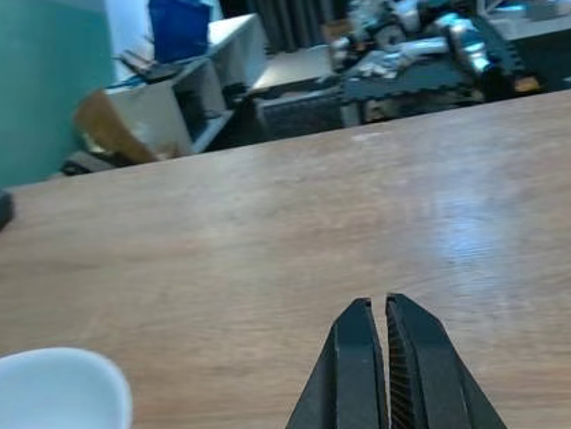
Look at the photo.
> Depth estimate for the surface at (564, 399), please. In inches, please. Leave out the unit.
8.7
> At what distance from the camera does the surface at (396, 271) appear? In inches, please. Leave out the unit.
13.3
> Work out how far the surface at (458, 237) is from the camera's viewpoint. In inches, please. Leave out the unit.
13.9
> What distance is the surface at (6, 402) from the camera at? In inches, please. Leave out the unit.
10.6
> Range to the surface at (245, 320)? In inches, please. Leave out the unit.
13.2
